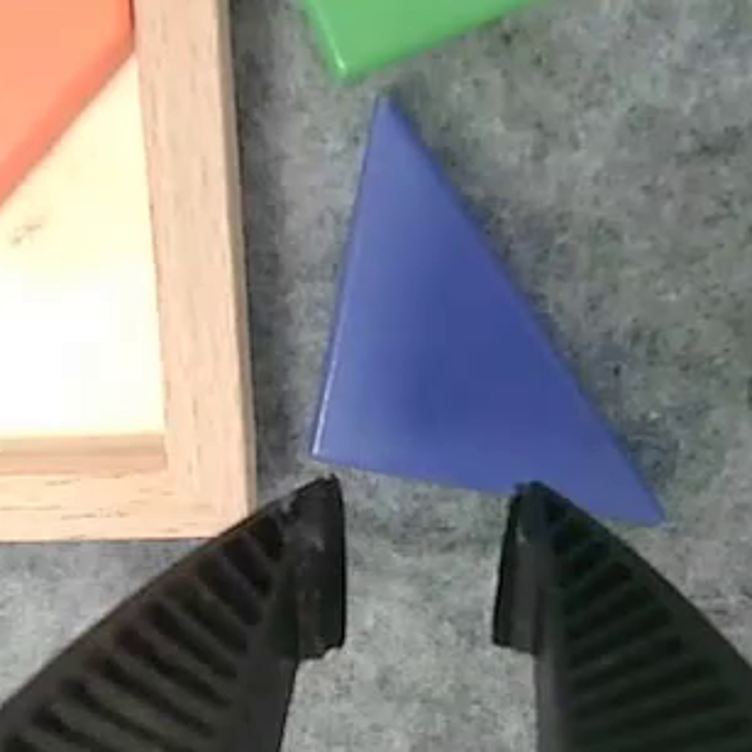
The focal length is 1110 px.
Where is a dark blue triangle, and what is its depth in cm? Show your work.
Location: (448, 389)
Edge pixels: (312, 447), (529, 305)
Size in the image = √((529 − 312)² + (447 − 305)²) = 259 px
True size ≈ 3.4 cm
Depth = focal length × true size / size in the image = 1110 × 3.4 / 259 = 14.6 cm
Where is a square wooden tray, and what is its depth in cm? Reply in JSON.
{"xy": [89, 450], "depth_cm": 14.8}
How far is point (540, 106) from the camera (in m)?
0.14
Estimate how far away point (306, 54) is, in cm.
13.9
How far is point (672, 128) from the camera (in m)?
0.14
